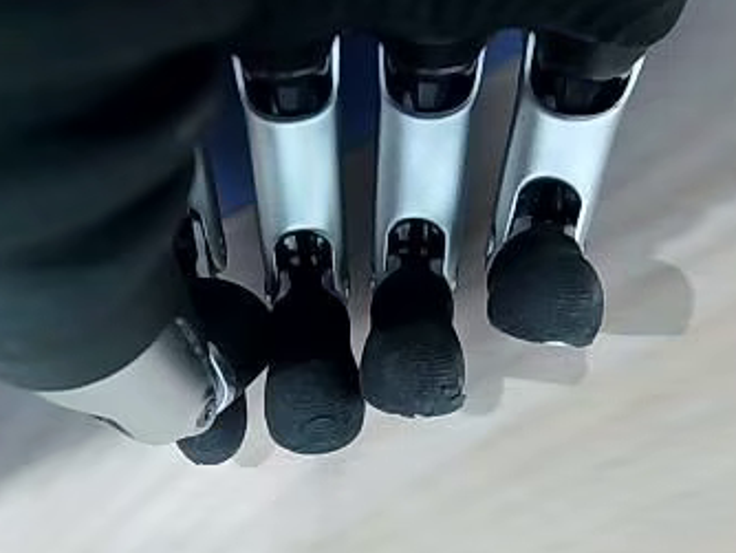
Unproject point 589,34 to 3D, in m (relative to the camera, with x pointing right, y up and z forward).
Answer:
(0.026, 0.029, 0.095)

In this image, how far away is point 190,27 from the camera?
0.183 feet

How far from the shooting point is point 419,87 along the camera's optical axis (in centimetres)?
11.9

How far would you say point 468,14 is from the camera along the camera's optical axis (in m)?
0.083

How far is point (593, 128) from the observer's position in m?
0.123

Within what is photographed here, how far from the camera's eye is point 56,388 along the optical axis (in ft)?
0.263

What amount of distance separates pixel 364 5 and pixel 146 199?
0.032m

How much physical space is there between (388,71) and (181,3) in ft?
0.222

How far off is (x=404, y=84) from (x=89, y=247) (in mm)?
70

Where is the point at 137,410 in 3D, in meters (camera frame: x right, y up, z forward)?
(-0.033, -0.019, 0.095)

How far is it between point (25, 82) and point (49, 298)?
2.2 centimetres

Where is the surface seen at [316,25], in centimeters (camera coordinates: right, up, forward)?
(-0.6, 2.7, 8.2)

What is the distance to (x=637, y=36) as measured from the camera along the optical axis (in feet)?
0.323

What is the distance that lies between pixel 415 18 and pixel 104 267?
43mm

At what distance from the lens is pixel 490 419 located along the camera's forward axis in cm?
14.8

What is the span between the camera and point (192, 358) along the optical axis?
0.321 feet

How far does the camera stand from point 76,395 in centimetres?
8.3

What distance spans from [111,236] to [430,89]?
0.070 meters
